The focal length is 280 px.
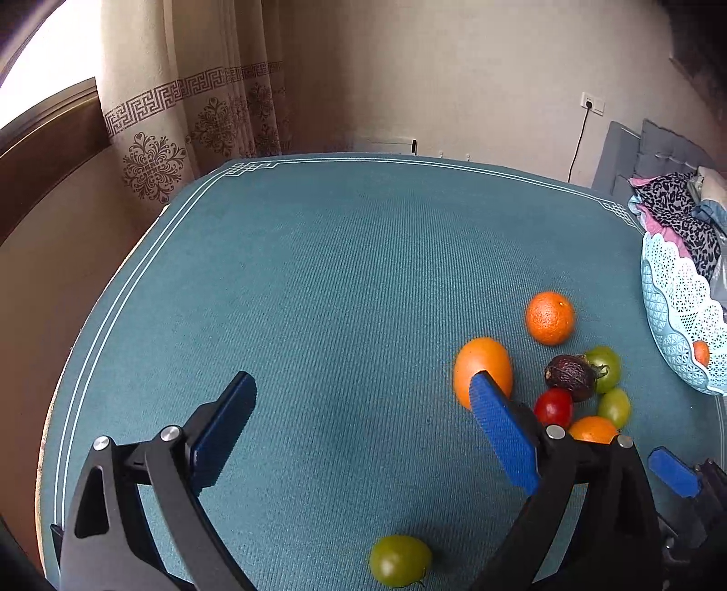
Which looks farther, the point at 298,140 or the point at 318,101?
the point at 298,140

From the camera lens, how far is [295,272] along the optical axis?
224mm

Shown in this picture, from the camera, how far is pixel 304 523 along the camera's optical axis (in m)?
0.112

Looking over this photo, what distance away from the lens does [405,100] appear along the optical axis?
3.332ft

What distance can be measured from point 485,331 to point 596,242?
25.3cm

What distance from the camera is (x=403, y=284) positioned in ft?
0.707

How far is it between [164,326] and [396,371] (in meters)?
0.185

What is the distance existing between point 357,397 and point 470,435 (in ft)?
0.237

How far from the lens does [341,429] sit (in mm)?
147

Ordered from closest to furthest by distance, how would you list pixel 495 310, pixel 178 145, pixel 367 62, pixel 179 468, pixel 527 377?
1. pixel 179 468
2. pixel 527 377
3. pixel 495 310
4. pixel 178 145
5. pixel 367 62

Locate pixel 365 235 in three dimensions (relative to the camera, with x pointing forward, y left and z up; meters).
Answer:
(0.255, -0.004, 0.059)

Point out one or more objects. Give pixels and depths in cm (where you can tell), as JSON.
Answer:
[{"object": "curtain", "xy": [181, 112], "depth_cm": 37.8}, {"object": "basket", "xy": [681, 319]}]

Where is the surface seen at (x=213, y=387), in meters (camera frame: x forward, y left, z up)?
(0.160, 0.097, -0.058)

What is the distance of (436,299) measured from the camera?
207 millimetres

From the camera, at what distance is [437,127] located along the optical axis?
109.6cm

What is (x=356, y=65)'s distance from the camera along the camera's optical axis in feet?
2.944

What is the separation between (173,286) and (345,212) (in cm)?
18.4
